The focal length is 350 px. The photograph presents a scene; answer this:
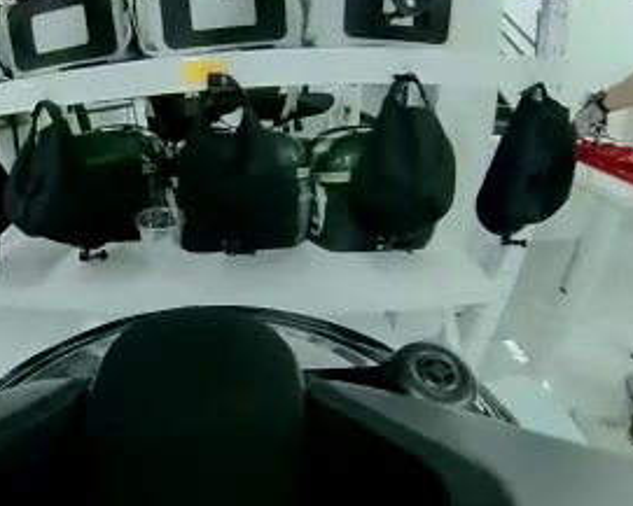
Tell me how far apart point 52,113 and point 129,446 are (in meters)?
0.497

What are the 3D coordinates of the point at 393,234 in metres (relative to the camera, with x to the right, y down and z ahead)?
(0.120, -0.028, 0.569)

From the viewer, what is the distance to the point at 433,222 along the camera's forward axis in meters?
0.525

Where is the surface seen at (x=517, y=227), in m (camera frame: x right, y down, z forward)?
(0.356, -0.037, 0.630)

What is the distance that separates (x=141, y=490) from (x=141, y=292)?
0.597m

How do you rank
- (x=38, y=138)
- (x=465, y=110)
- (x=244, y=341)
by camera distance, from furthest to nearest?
(x=465, y=110) > (x=38, y=138) > (x=244, y=341)

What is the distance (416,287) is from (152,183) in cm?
58.9

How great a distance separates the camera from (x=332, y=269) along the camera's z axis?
2.458ft

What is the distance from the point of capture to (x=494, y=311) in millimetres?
801

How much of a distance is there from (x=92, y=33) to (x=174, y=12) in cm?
17.3

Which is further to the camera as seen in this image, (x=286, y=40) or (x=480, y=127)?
(x=480, y=127)

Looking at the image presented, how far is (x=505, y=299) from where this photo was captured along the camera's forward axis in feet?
2.598

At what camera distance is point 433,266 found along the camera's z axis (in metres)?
0.802

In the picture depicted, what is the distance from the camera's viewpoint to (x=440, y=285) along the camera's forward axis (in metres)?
0.757

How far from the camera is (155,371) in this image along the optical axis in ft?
0.315

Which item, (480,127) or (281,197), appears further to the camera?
(480,127)

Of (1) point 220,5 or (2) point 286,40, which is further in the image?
(2) point 286,40

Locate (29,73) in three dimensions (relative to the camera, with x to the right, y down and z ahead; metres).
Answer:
(-0.557, -0.365, 0.489)

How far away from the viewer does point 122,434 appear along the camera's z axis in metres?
0.082

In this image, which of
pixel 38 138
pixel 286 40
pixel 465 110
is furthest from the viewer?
pixel 465 110

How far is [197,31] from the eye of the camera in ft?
1.768

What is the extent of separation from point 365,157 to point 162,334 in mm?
460

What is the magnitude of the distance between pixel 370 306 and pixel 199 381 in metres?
0.601
